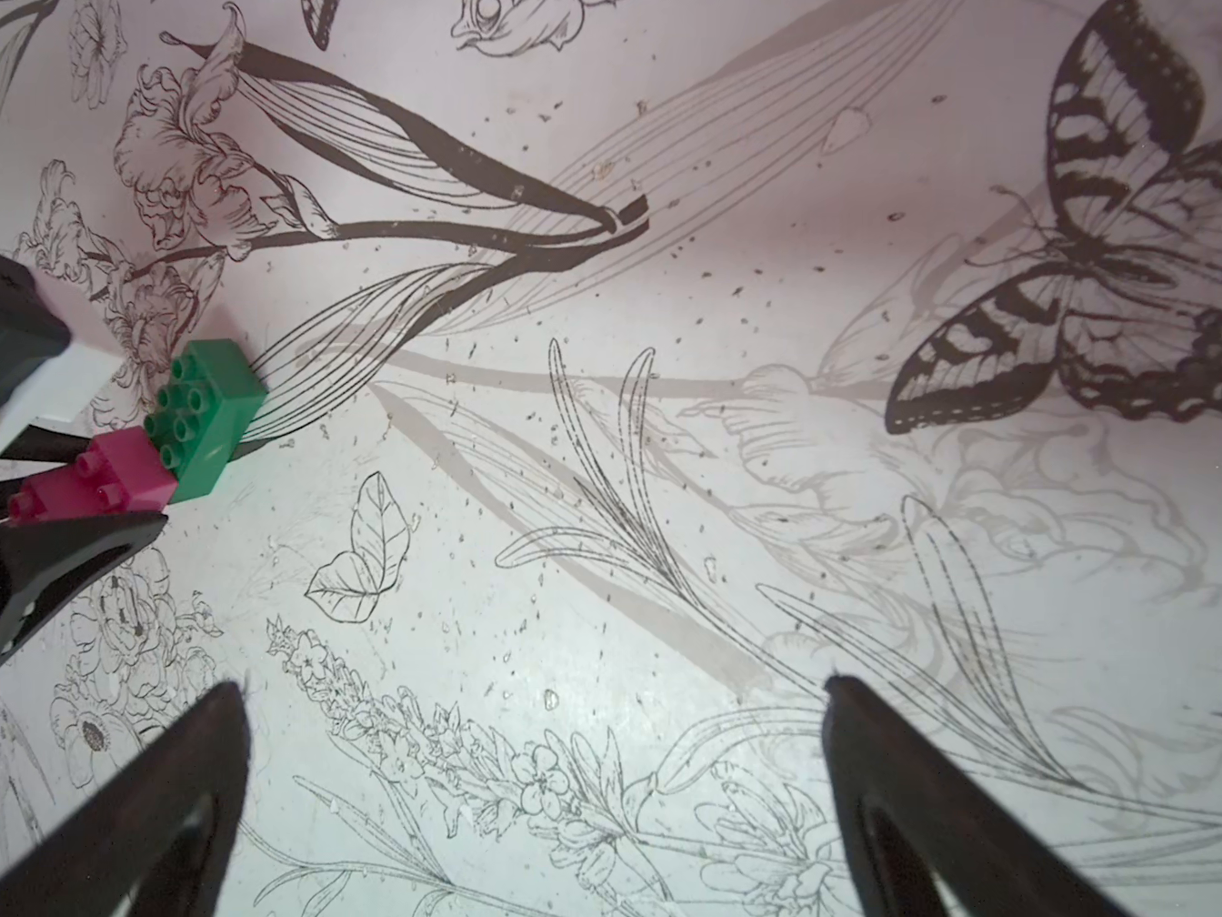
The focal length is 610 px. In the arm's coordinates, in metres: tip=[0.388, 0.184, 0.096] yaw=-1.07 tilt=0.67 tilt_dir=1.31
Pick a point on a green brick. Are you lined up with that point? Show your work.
Green brick: at (205, 408)
Where the gripper would land, going straight down: (694, 559)
Gap right in the picture ≈ -0.192 m
Gap up in the picture ≈ 0.033 m
Picture right, in the arm's axes = (cos(yaw), sin(yaw)) = (cos(-1.07), sin(-1.07)) = (0.480, -0.877)
Picture up, in the arm's axes = (-sin(yaw), cos(yaw)) = (0.877, 0.480)
Move = gap right × picture right + gap up × picture up = -0.192 × (0.480, -0.877) + 0.033 × (0.877, 0.480) = (-0.063, 0.184) m
New position = tip + move = (0.388, 0.184) + (-0.063, 0.184) = (0.325, 0.368) m
Length of the move = √((-0.063)² + 0.184²) = 0.194 m
Lined up (within 0.02 m)? 0.194 ≥ 0.02, so no
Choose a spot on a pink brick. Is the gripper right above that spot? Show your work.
Pink brick: at (115, 479)
Where the gripper would land, going straight down: (694, 559)
Gap right in the picture ≈ -0.224 m
Gap up in the picture ≈ 0.005 m
Picture right, in the arm's axes = (cos(yaw), sin(yaw)) = (cos(-1.07), sin(-1.07)) = (0.480, -0.877)
Picture up, in the arm's axes = (-sin(yaw), cos(yaw)) = (0.877, 0.480)
Move = gap right × picture right + gap up × picture up = -0.224 × (0.480, -0.877) + 0.005 × (0.877, 0.480) = (-0.103, 0.199) m
New position = tip + move = (0.388, 0.184) + (-0.103, 0.199) = (0.285, 0.383) m
Length of the move = √((-0.103)² + 0.199²) = 0.224 m
Lined up (within 0.02 m)? 0.224 ≥ 0.02, so no
